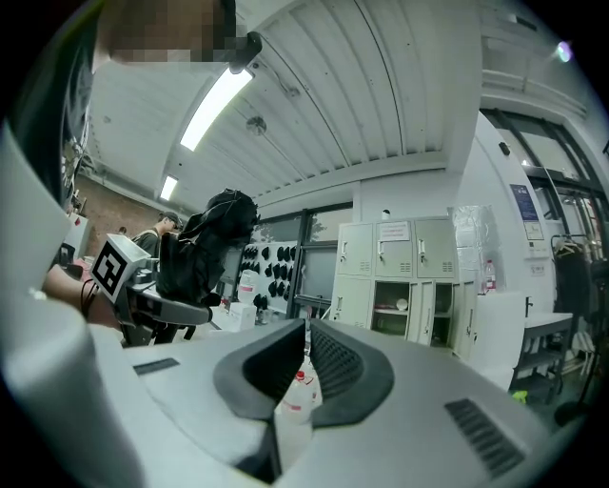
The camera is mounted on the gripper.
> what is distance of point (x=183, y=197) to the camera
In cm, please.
326.5 centimeters
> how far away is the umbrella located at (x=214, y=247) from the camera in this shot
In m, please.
0.191 meters
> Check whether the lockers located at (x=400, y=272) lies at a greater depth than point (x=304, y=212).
No
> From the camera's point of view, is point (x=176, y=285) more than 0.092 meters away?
Yes
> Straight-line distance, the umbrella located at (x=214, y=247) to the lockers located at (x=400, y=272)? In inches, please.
42.6 inches
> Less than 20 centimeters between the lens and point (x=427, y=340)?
No
